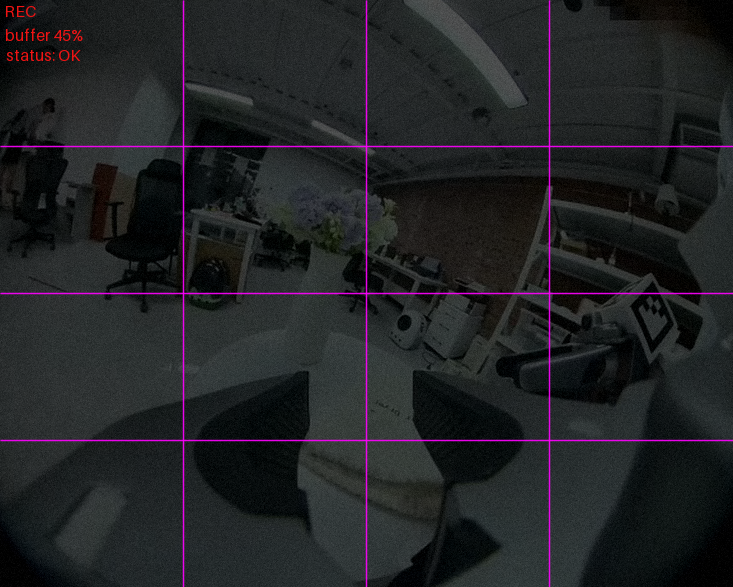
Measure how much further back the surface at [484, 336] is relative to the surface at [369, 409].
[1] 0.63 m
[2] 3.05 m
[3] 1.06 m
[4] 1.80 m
4

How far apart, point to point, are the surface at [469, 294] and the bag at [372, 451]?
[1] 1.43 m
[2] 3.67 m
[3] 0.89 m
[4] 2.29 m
4

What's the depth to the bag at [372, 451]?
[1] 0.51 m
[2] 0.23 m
2

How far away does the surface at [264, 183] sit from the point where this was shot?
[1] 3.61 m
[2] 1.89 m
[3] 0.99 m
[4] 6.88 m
1

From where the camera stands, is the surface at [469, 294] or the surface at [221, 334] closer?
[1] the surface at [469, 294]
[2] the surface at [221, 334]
2

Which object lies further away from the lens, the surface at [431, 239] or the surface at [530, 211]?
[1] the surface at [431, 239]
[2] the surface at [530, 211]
1

